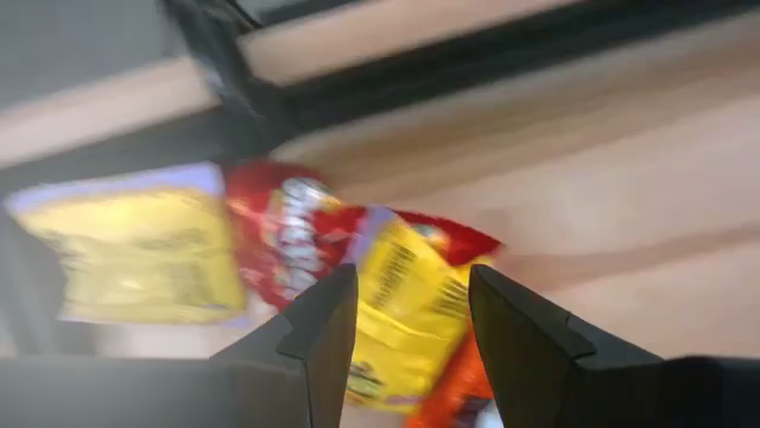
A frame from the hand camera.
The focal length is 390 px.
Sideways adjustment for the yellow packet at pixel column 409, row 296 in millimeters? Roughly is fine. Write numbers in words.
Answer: one millimetre left
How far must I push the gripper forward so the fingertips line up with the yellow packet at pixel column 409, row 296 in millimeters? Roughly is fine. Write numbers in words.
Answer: nineteen millimetres
